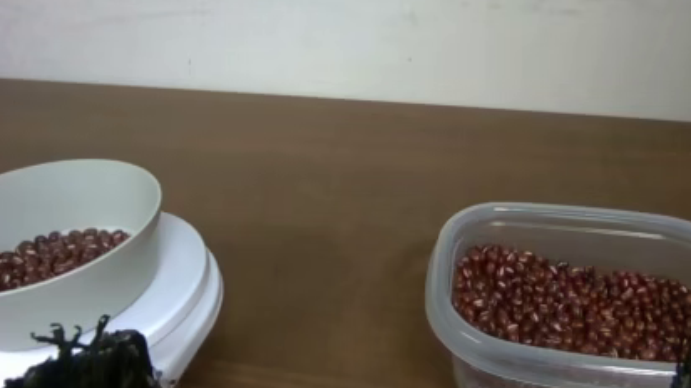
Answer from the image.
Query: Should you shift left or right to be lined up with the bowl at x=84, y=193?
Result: Left
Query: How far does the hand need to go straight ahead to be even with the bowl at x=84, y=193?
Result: Roughly 0.217 meters
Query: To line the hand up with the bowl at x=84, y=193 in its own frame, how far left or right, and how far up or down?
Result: Left 0.205 meters; down 0.080 meters
